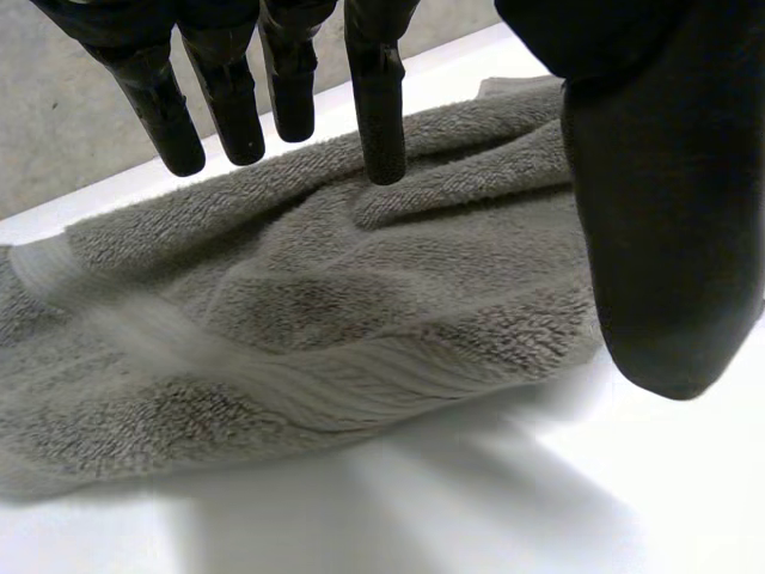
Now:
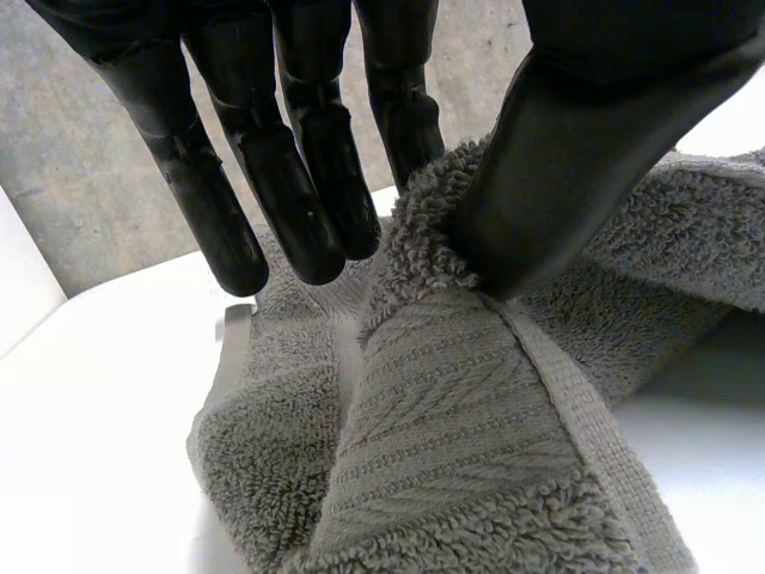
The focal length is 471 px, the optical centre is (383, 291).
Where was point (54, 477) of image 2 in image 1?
out of view
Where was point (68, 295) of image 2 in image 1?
out of view
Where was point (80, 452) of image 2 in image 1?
out of view
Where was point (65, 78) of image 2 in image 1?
out of view
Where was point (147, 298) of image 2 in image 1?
out of view
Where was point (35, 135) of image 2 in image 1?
out of view
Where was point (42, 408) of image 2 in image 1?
out of view
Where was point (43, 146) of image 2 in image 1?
out of view
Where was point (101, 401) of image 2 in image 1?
out of view
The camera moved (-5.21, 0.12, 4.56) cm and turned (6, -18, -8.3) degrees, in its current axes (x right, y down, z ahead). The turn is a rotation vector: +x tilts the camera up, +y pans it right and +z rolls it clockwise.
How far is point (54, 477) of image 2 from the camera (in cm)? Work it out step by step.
Match in image 1: out of view, so can't triangulate
Estimated depth ~ 28.5 cm
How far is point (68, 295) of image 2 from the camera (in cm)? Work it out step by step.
Match in image 1: out of view, so can't triangulate
Estimated depth ~ 62.8 cm
